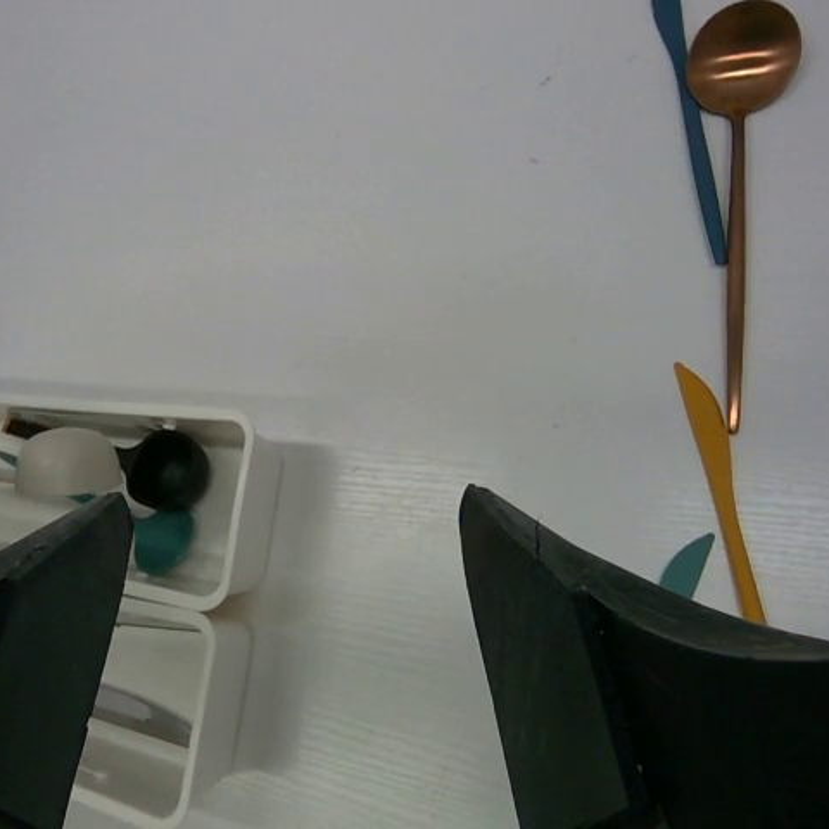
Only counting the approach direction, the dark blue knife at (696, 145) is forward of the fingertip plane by 24.3cm.
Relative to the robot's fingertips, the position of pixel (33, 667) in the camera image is lower.
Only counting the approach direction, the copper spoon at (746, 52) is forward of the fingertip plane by 26.2cm.
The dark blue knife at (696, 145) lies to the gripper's right.
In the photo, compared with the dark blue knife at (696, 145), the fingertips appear lower.
